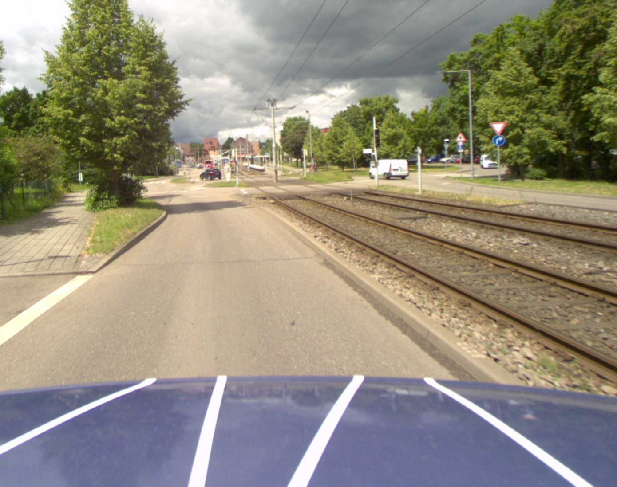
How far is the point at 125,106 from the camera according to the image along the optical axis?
506 inches

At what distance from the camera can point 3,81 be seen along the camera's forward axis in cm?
1671

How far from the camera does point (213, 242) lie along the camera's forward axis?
9.40 m

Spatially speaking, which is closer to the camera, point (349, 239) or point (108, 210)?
point (349, 239)

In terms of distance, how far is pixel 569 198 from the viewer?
57.6ft

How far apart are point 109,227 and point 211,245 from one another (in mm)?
3331

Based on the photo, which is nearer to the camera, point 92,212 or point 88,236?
point 88,236

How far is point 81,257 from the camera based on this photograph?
23.3 ft

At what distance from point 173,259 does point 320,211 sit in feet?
29.8

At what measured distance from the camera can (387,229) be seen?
36.6 feet

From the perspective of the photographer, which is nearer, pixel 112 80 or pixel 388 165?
pixel 112 80

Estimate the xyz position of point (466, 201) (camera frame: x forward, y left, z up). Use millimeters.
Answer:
(15992, -5418, 1627)

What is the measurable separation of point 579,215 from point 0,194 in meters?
16.0

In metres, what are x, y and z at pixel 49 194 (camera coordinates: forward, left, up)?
(19.13, 13.75, 2.43)

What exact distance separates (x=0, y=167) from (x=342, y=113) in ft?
234

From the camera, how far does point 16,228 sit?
34.6ft

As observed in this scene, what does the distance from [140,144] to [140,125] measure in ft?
3.07

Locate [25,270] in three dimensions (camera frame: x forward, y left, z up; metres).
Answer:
(6.27, 4.84, -0.53)

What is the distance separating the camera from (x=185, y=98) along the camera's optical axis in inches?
576

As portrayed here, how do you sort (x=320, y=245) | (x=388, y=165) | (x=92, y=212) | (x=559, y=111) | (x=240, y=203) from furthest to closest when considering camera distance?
(x=388, y=165), (x=559, y=111), (x=240, y=203), (x=92, y=212), (x=320, y=245)

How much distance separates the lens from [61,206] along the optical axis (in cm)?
1827

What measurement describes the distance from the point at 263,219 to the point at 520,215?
733 cm

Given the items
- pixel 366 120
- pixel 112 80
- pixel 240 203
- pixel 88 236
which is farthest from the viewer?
pixel 366 120
